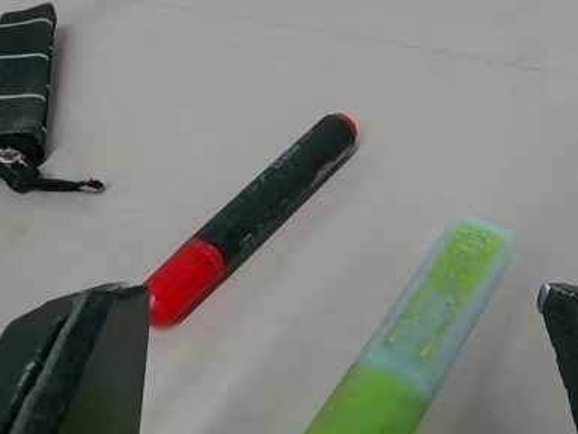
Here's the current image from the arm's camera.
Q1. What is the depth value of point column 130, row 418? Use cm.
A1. around 8.4 centimeters

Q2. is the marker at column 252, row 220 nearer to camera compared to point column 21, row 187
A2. yes

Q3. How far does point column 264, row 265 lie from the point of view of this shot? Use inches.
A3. around 8.4 inches

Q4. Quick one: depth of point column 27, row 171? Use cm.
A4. around 25.2 centimeters

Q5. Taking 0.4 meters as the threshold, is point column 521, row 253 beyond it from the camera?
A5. no

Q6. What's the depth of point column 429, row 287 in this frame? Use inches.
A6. around 7.5 inches

